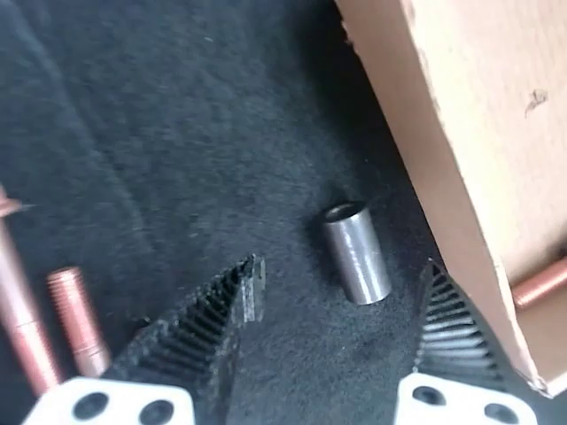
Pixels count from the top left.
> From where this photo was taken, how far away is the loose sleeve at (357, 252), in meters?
0.163 m
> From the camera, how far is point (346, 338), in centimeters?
18.4 cm
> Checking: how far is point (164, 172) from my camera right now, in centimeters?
15.1 cm
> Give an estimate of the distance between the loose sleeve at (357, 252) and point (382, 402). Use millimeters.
84 mm
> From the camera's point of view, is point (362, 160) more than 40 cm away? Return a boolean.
false
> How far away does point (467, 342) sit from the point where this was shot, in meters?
0.089 m
